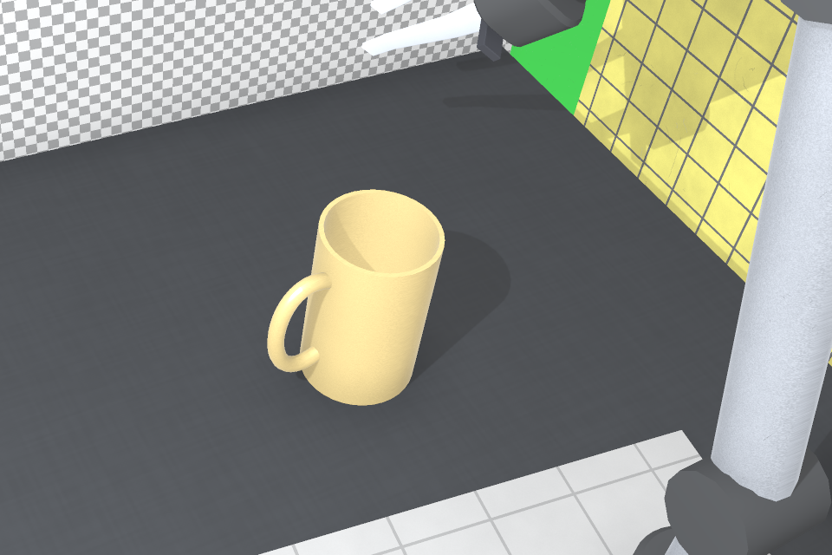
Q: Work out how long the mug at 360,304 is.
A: around 133 mm
